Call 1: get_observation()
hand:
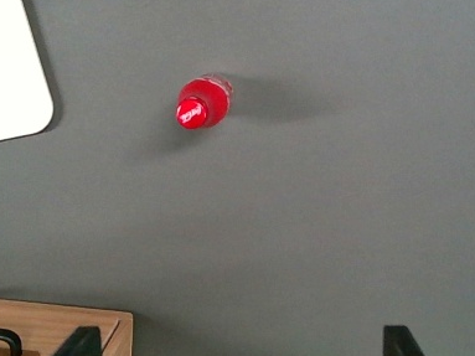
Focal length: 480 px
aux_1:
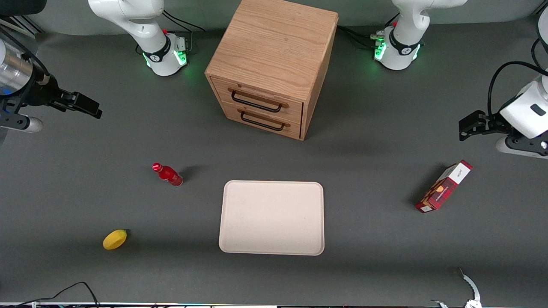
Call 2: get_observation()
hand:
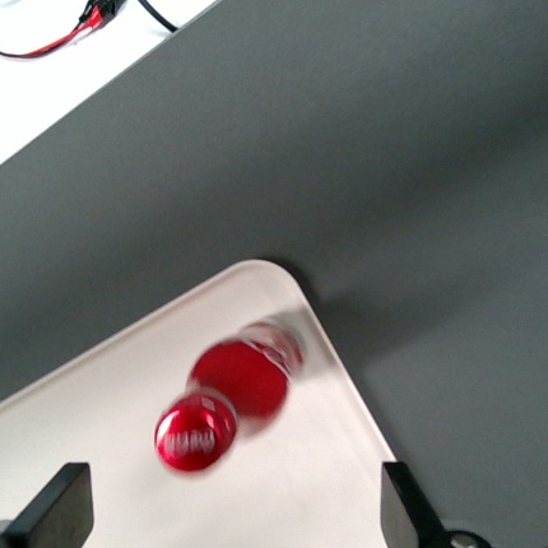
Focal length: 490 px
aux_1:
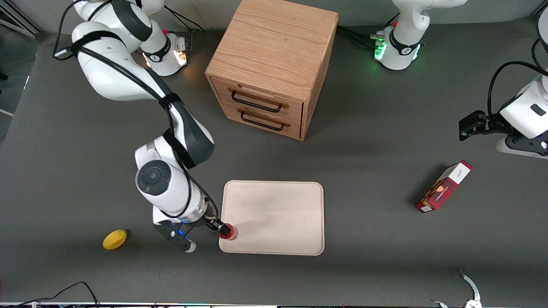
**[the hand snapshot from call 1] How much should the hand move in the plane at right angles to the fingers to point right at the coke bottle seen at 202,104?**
Left: 49 mm / up: 76 mm.

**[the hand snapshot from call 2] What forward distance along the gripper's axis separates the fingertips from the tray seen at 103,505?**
About 206 mm.

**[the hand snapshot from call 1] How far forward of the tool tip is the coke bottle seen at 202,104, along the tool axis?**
About 282 mm.

